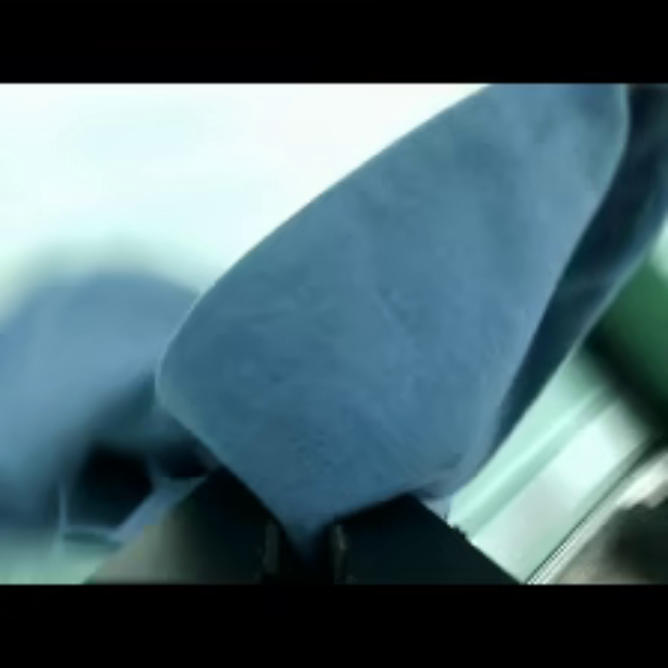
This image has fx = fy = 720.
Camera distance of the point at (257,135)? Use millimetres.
505 mm, roughly.
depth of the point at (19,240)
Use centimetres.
The depth is 40.1 cm.
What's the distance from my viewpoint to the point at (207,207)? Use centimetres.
I'd say 47.0 cm.
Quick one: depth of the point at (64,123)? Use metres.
Maybe 0.432 m.
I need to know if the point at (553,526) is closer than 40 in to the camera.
Yes.
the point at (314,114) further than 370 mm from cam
Yes.
